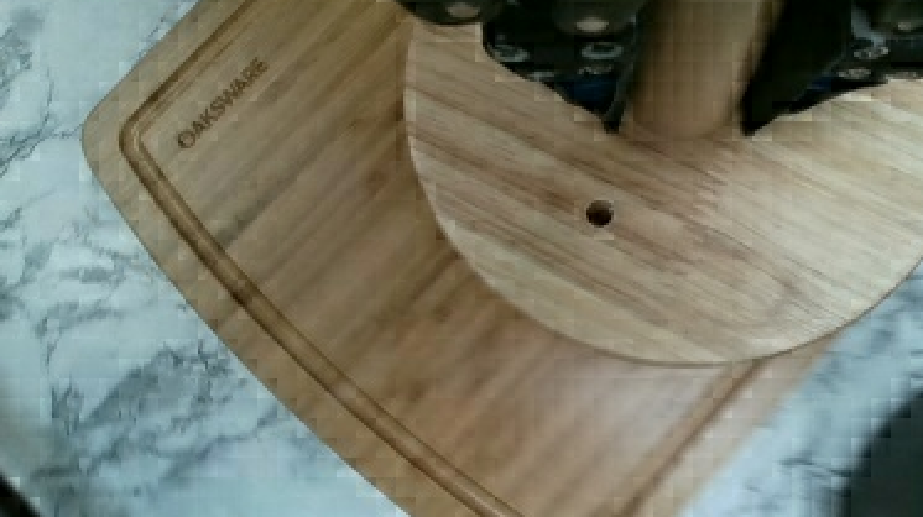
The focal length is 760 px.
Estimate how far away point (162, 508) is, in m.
0.33
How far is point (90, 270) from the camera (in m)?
0.34
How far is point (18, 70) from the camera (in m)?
0.35
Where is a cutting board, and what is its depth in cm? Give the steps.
Location: (540, 444)
Edge pixels: (145, 60), (697, 487)
Size in pixels = sqrt((697 - 145)^2 + (487 - 60)^2) = 698 px
True size ≈ 29.1 cm
Depth = focal length * true size / size in pixels = 760 * 29.1 / 698 = 31.7 cm
